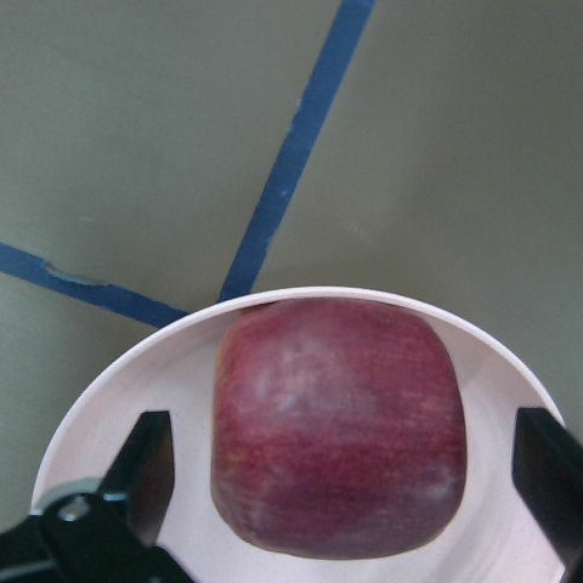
whats the distance to the dark red apple at <340, 434> from the gripper fingers Answer: ~2.6 centimetres
Check the wrist cam and decide if the hand goes up or down to aim at the plate at <491, 543>. Answer: down
For alignment with the plate at <491, 543>, would you move the gripper left or right? Answer: right
Ignoring left-right and up-down, how far ahead of the fingers along the tool axis is the plate at <491, 543>? Answer: ~6.0 centimetres
